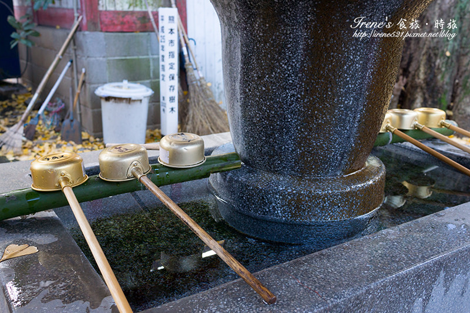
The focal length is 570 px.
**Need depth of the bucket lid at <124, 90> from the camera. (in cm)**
About 405 cm

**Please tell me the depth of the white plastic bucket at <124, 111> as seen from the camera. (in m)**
About 4.14 m

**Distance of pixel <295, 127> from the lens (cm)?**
About 196 cm

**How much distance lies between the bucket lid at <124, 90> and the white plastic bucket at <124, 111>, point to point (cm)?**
About 17 cm

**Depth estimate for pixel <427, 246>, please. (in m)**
About 1.80 m

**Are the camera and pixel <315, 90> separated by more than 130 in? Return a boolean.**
False

